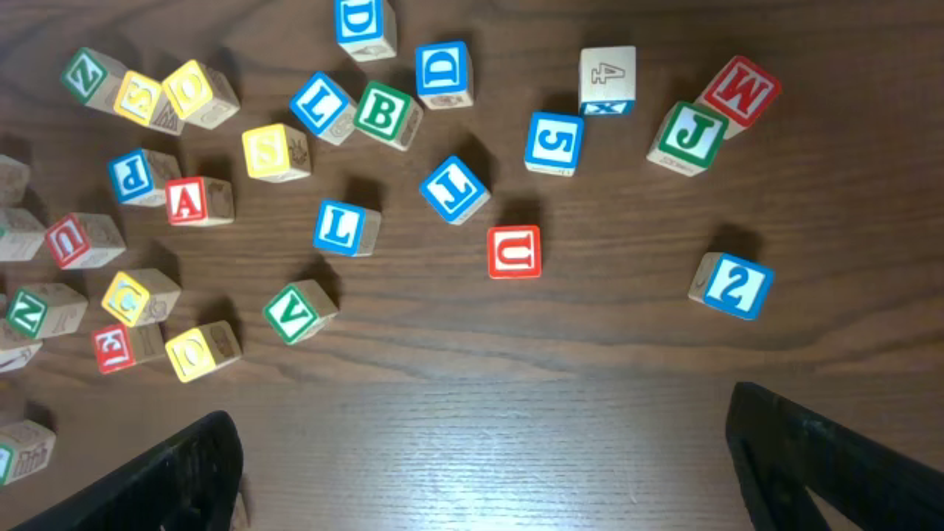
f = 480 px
From this photo, how wide is the pale yellow-faced cube @ (273, 142)? No need to be exact. Answer in a sentence. To grasp the pale yellow-faced cube @ (273, 142), the gripper must open about 40 mm.
